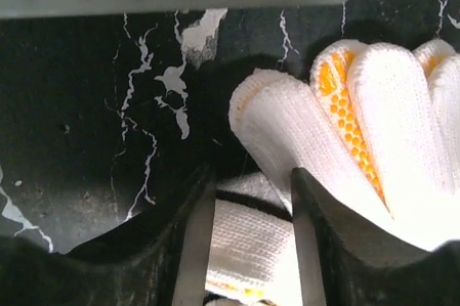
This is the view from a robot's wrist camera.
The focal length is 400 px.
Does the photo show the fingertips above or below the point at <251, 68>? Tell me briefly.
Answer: The fingertips appear below the point at <251, 68> in the photo.
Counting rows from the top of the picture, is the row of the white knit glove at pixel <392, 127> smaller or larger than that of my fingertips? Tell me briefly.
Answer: The row number is smaller for the white knit glove at pixel <392, 127>.
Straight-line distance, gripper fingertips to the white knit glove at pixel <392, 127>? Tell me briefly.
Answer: Straight-line range from the fingertips to the white knit glove at pixel <392, 127>: 0.054 metres.
